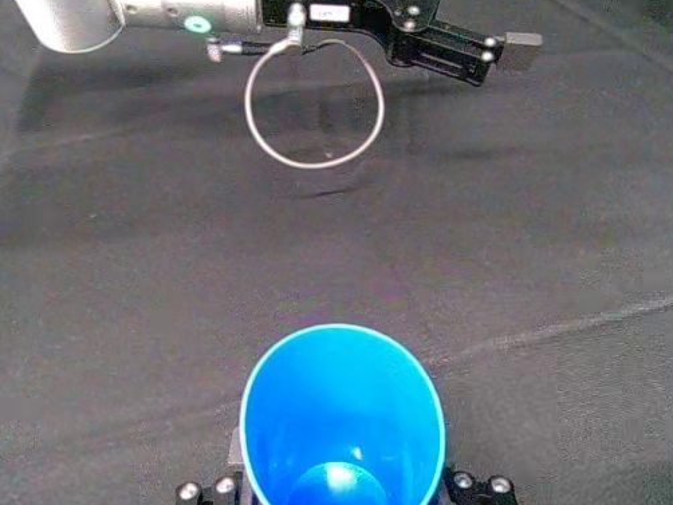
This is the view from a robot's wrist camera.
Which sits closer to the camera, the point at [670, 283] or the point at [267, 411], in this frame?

the point at [267, 411]

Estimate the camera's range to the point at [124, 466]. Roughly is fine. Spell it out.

two hundred twenty millimetres

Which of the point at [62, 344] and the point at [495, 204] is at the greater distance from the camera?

the point at [495, 204]

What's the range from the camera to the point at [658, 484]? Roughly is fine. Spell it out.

two hundred eighteen millimetres

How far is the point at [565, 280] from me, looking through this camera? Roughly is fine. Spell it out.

two hundred ninety-eight millimetres

